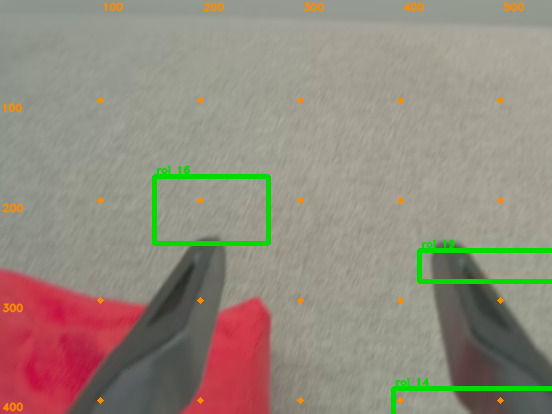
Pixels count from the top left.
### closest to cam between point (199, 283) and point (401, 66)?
Point (199, 283)

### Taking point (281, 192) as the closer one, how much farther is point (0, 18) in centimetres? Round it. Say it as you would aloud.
Nineteen centimetres

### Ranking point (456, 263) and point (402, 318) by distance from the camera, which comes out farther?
Point (402, 318)

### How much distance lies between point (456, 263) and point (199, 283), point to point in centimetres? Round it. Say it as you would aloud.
Five centimetres

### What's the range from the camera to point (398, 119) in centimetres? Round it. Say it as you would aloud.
Thirty centimetres

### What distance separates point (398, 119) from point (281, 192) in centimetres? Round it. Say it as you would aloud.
Nine centimetres

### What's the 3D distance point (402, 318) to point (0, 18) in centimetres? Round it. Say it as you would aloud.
Forty-four centimetres

